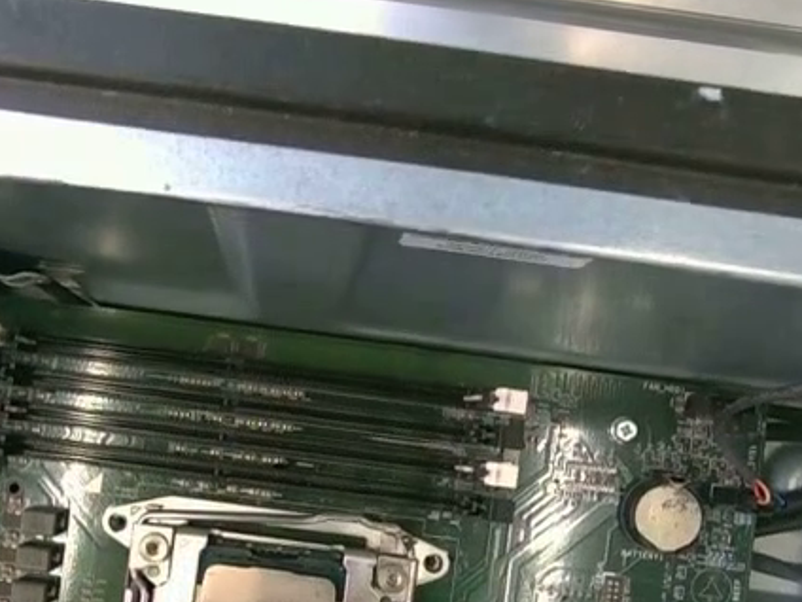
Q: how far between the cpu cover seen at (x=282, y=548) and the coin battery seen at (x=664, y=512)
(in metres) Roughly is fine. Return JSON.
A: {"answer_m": 0.11}
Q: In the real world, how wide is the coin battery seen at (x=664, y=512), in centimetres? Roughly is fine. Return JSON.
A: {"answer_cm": 2}
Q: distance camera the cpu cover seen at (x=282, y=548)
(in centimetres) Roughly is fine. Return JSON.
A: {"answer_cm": 22}
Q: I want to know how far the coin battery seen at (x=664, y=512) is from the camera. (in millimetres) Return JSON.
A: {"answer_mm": 218}
